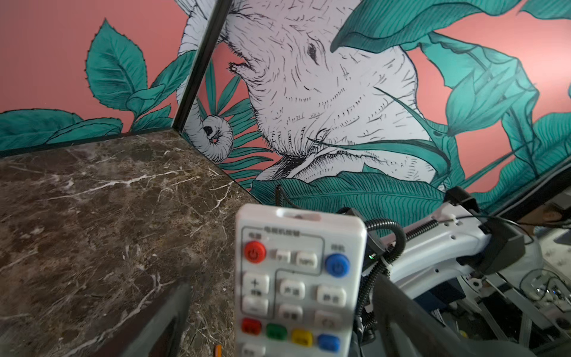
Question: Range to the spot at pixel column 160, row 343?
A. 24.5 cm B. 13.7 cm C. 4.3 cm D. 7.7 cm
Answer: D

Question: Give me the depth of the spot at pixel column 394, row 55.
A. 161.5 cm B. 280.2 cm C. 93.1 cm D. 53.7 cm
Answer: D

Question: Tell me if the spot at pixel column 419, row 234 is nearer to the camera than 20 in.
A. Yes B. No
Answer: A

